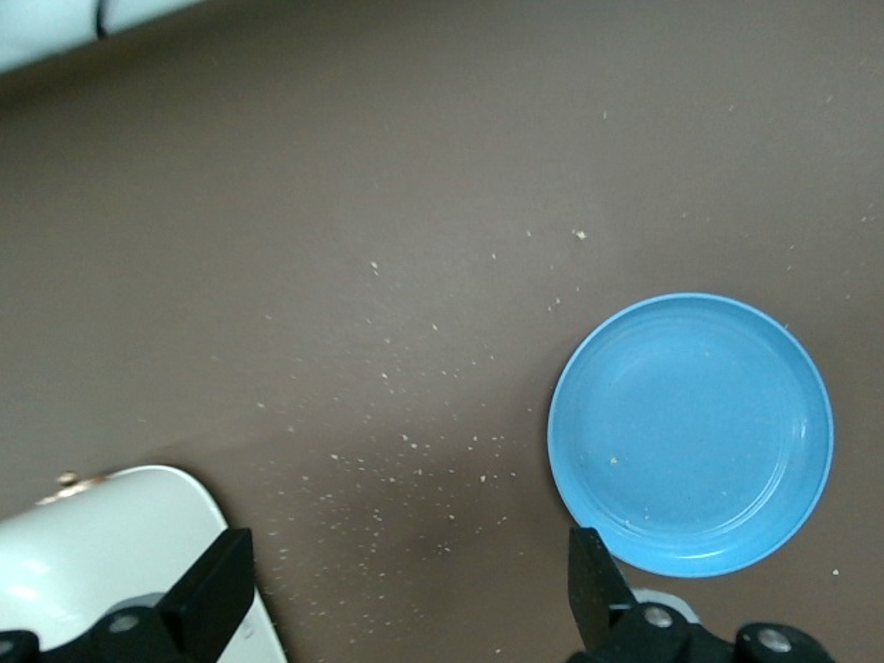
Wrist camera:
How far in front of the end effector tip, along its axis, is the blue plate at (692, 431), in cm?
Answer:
22.3
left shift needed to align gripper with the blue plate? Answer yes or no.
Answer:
no
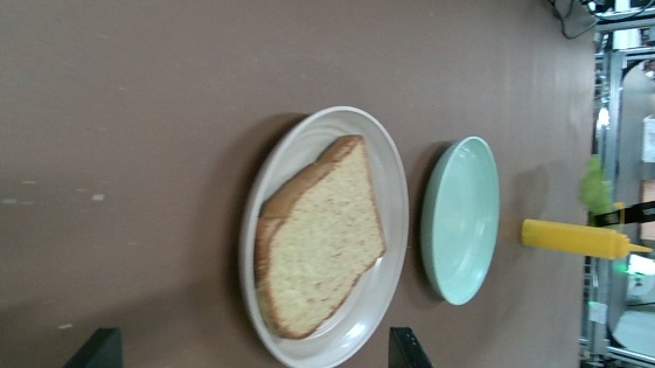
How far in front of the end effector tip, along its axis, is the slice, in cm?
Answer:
17.3
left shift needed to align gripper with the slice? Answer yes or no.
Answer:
no
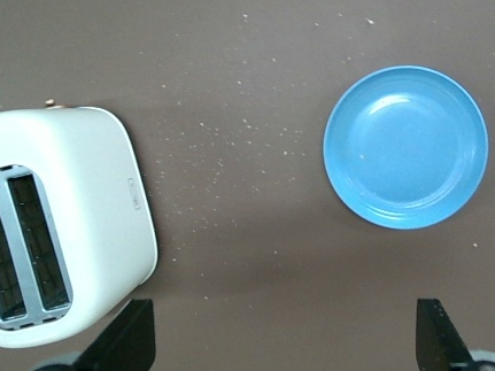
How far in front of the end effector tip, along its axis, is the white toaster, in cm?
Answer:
25.3
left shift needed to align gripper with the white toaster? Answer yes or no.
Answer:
yes
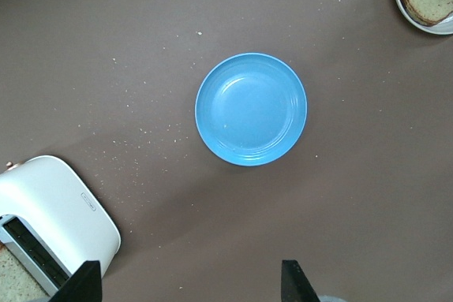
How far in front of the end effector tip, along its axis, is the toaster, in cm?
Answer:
24.8
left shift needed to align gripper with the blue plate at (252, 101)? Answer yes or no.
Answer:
no
